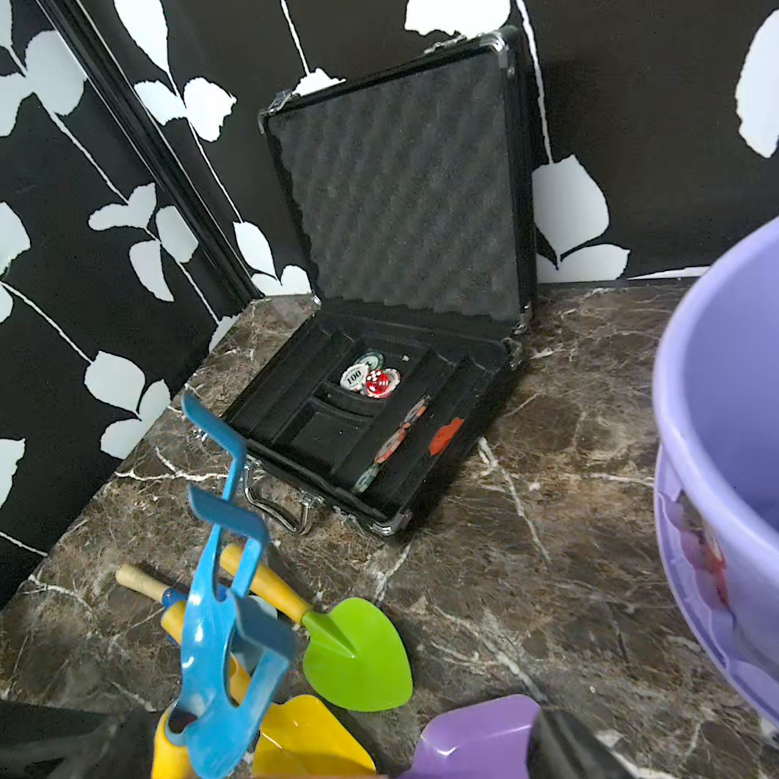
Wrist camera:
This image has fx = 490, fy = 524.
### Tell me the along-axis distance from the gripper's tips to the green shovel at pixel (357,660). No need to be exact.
20cm ahead.

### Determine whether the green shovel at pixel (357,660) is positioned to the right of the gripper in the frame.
yep

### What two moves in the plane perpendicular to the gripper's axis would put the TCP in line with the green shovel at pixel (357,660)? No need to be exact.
Move 2cm right and 21cm down.

